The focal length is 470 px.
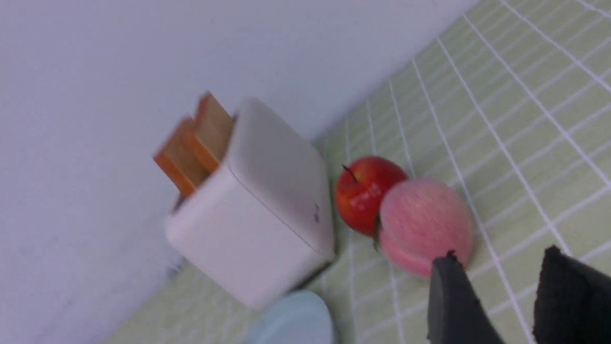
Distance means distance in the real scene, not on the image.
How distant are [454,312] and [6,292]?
1.264m

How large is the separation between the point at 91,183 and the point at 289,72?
0.454m

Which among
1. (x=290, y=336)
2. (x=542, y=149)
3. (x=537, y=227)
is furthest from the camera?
(x=290, y=336)

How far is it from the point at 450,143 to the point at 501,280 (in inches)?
8.05

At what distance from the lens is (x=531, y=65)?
0.495m

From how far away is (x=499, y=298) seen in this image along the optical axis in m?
0.340

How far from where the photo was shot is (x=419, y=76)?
697mm

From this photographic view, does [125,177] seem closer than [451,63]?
No

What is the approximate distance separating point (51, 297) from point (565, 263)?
1.216 metres

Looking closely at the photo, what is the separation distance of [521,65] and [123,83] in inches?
24.83

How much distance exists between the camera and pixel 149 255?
1.017 metres

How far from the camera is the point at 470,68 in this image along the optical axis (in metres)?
0.595

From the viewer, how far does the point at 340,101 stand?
0.823 metres

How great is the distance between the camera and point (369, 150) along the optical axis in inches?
25.97

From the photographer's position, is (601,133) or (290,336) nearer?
(601,133)

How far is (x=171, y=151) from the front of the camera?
515 mm

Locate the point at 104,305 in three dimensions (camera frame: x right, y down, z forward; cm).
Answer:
(-46.6, 30.9, 109.7)

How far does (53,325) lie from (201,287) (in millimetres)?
562

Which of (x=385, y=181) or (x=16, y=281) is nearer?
(x=385, y=181)

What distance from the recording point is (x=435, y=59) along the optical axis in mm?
694

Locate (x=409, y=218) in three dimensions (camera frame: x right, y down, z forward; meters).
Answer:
(0.083, 0.037, 0.368)

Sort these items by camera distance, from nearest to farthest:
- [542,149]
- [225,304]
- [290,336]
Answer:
[542,149], [290,336], [225,304]

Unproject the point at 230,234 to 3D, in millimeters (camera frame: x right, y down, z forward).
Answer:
(-80, 67, 501)
